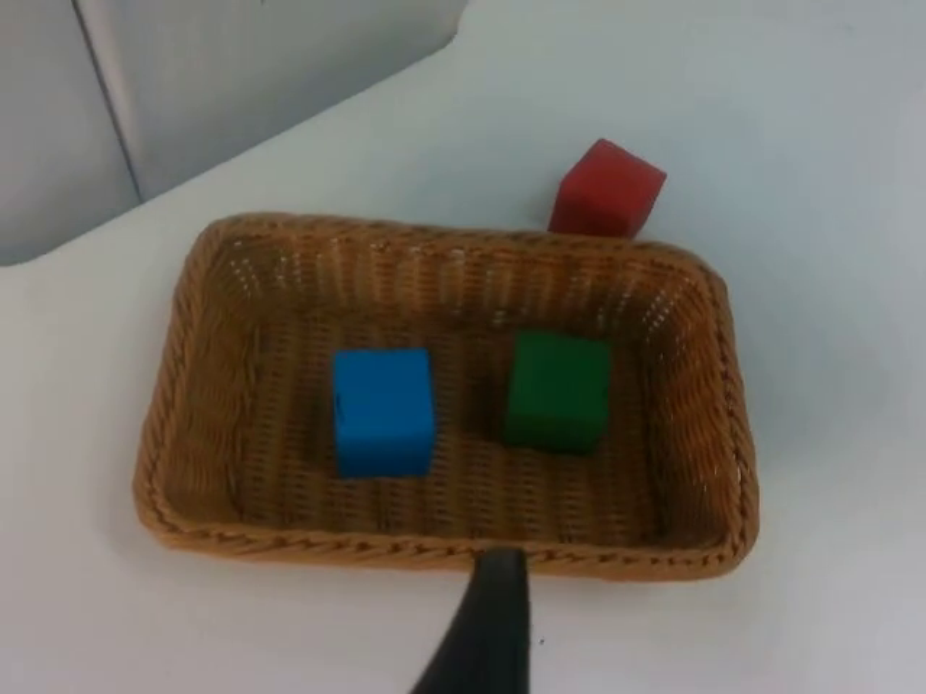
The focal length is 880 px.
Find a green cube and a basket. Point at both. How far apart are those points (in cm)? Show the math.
Green cube: pixel (560, 375), depth ≈ 45.5 cm
Basket: pixel (278, 289), depth ≈ 50.8 cm
Gap in the image plane ≈ 16.3 cm
Depth gap = 50.8 − 45.5 = 5.3 cm
Straight-line distance = √(gap in the image plane² + depth gap²) = √(16.3² + 5.3²) = 17.1 cm
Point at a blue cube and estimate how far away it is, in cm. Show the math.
Location: (384, 401)
Edges: (383, 351), (386, 475)
Size in the image = √((386 − 383)² + (475 − 351)²) = 124 px
Physical size ≈ 6.6 cm
Distance = focal length × physical size ÷ size in the image = 880 × 6.6 ÷ 124 = 46.8 cm
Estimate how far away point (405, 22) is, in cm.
65.7
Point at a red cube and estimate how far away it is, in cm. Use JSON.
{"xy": [609, 194], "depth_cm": 53.9}
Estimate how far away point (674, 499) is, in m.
0.472
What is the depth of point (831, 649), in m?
0.462
